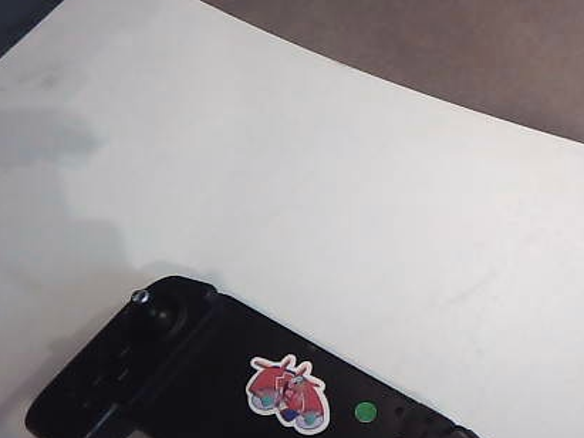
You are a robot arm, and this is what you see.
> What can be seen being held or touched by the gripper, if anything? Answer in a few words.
Nothing; no gripper is visible.
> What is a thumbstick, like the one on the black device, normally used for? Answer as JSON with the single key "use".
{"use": "controlling movement or direction"}
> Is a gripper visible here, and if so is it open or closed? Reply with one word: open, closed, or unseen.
unseen
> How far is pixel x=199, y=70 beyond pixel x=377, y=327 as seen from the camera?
About 0.138 metres further away.
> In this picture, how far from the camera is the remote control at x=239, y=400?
About 0.313 metres.
